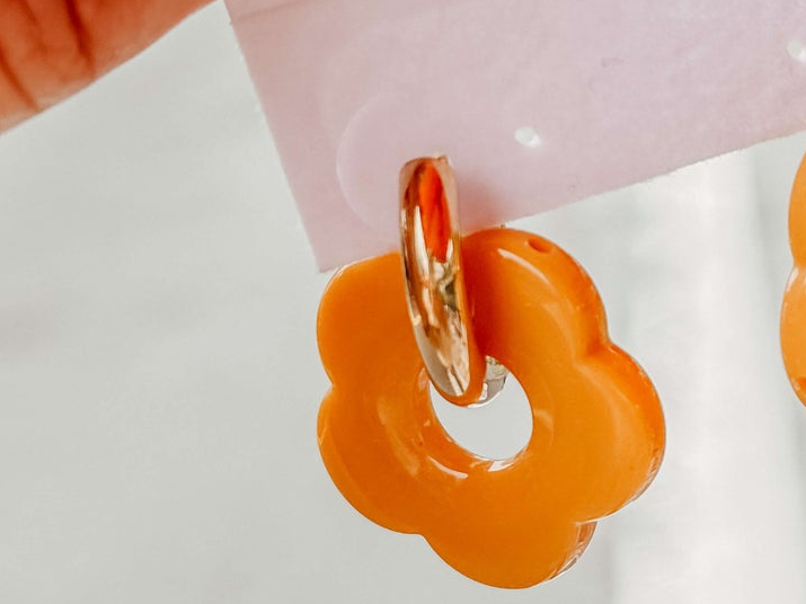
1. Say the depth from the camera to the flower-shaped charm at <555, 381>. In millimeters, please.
159 mm.
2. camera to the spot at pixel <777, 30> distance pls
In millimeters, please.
160 mm.
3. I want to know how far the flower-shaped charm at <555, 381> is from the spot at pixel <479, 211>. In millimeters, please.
14 mm.
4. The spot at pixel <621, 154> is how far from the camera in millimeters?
162 mm.
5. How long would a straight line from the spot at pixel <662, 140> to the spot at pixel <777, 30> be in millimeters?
11 mm.
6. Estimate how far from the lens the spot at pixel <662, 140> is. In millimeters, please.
161 mm.
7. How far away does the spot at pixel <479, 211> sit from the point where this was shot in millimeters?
162 mm.
